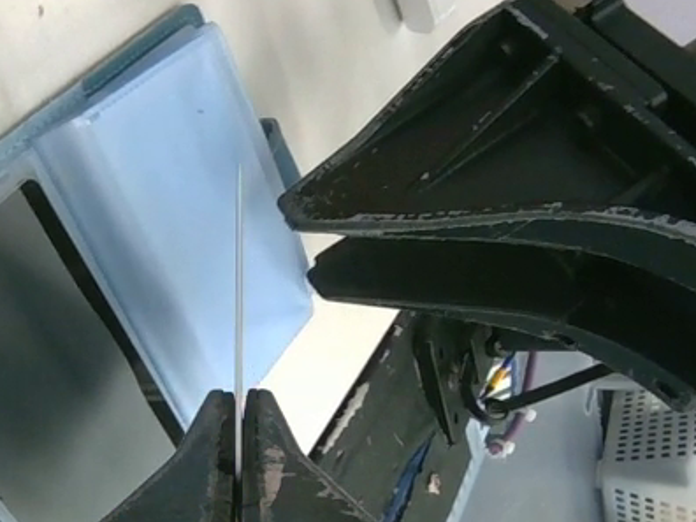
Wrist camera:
The surface at (654,464) sits 75.6cm from the camera.
Along the camera's viewing axis, the surface at (601,454) is 81.0cm out.
The surface at (213,34) lies at roughly 21.4cm from the camera.
